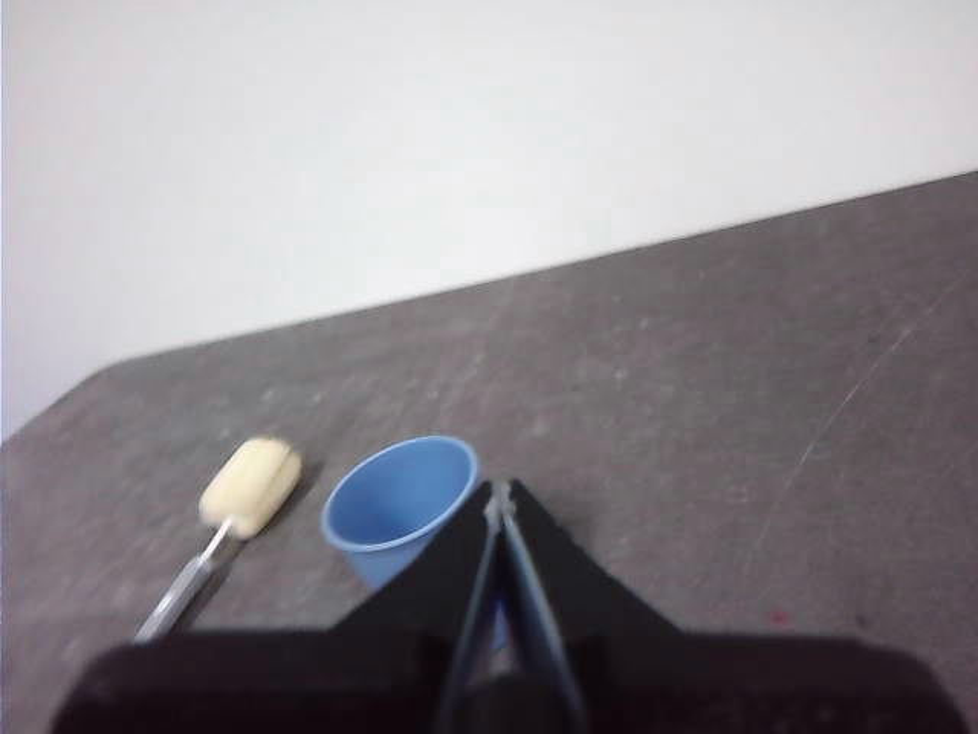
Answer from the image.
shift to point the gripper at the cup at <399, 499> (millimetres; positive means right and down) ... [-56, 138]
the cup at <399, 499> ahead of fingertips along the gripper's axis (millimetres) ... 218
